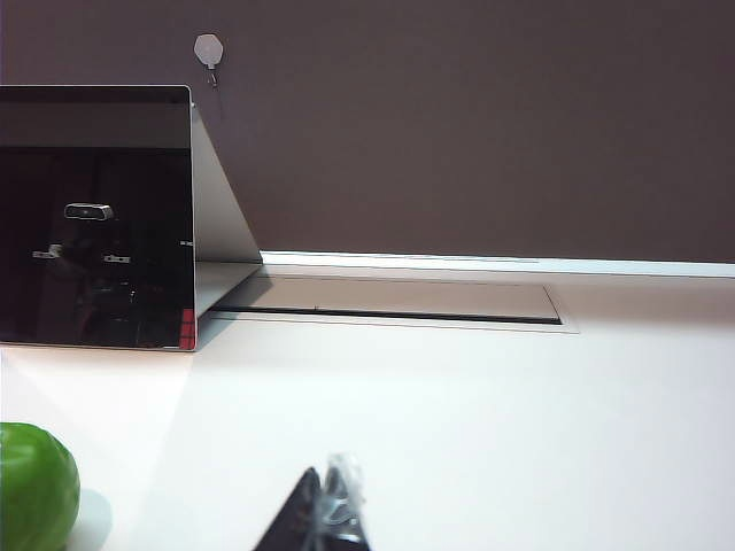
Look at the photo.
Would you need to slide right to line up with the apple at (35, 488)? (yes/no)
no

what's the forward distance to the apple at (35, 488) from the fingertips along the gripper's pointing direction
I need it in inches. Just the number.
3.7

